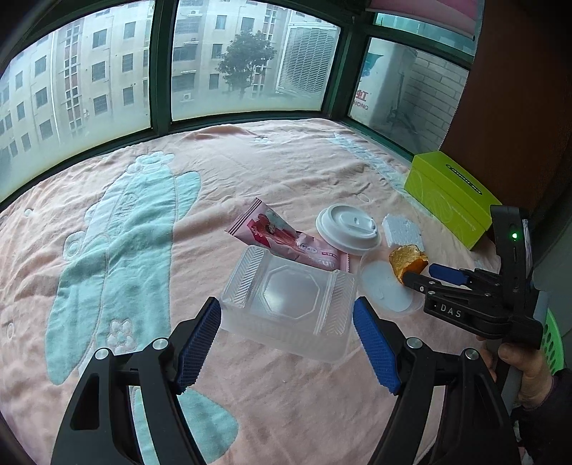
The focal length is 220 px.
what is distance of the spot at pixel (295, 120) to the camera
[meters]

0.653

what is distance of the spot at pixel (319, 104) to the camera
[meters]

0.719

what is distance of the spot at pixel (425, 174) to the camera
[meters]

0.363

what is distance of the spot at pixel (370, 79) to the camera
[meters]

0.756

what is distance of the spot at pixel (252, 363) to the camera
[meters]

0.164

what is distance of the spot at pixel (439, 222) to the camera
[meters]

0.365

